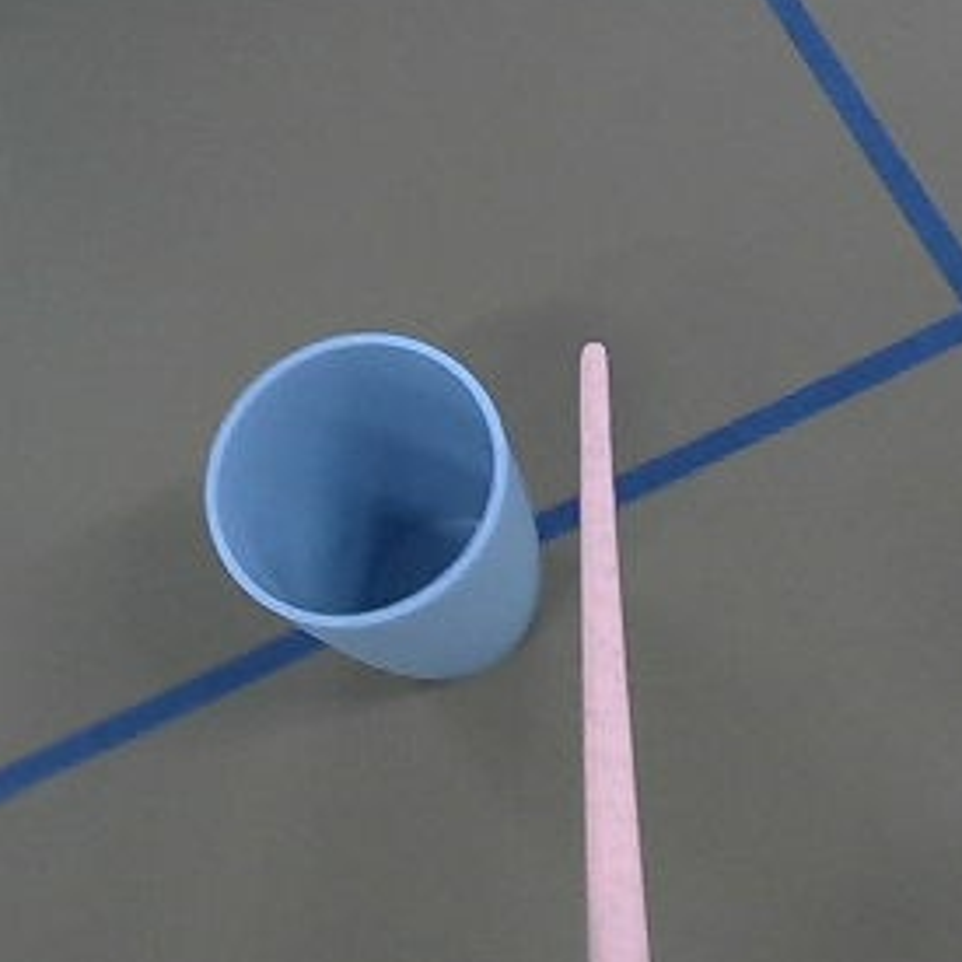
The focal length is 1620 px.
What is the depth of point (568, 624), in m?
0.49
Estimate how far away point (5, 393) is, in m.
0.56
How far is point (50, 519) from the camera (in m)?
0.54
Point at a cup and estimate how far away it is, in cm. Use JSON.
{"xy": [365, 484], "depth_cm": 48.2}
